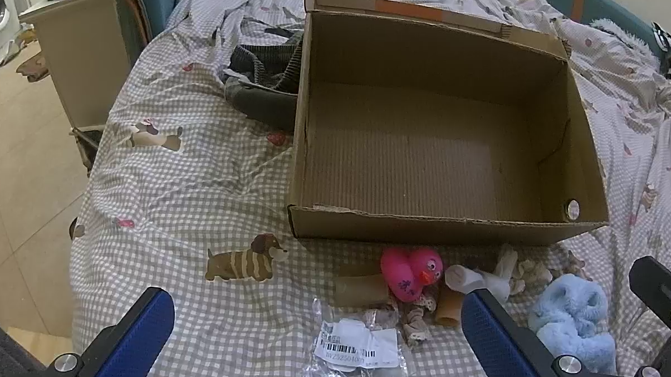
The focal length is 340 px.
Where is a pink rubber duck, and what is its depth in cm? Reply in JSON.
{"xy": [406, 271], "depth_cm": 23.9}
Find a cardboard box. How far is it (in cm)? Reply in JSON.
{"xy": [443, 128], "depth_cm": 35.6}
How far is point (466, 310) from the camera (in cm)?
10.3
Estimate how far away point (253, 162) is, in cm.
35.6
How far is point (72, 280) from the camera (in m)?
0.271
